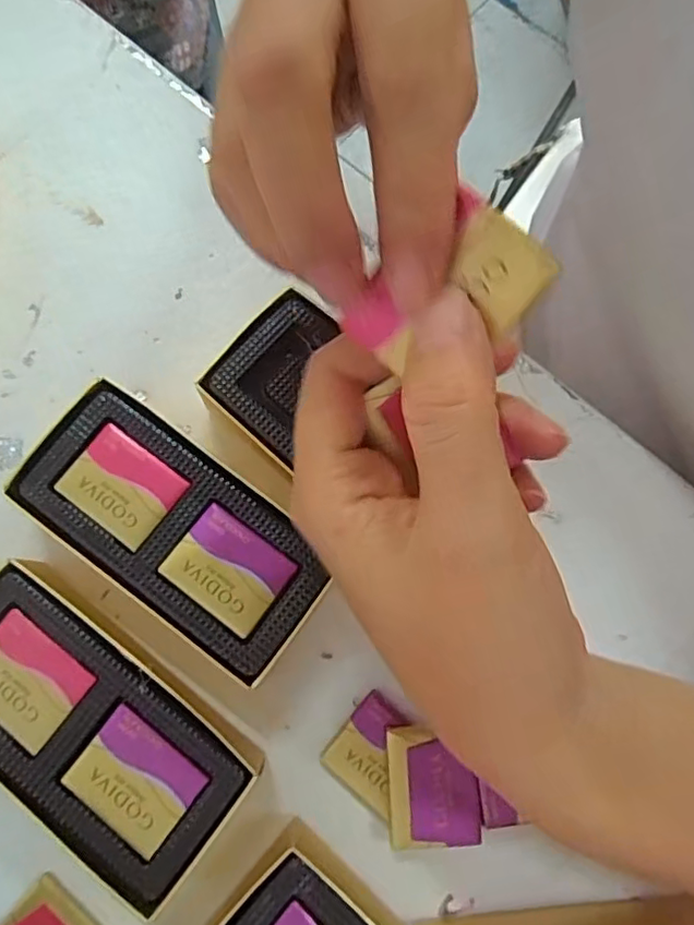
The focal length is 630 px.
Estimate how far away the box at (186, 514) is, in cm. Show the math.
Opposite edges: (45, 436), (297, 631)
Real size ≈ 12.1 cm
Size in pixels = sqrt((297 - 45)^2 + (631 - 436)^2) = 319 px
Distance = focal length * real size / size in pixels = 630 * 12.1 / 319 = 23.9 cm
